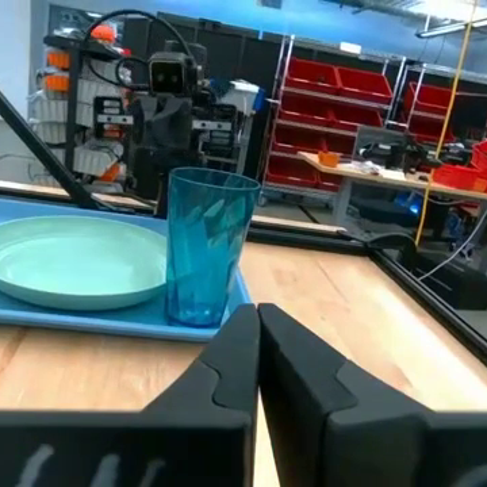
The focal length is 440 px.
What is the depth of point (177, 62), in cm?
52.6
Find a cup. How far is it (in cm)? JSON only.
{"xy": [211, 195], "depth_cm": 38.2}
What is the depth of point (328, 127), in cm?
408.3
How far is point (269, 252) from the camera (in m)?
0.71
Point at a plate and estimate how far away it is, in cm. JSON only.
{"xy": [66, 263], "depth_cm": 54.2}
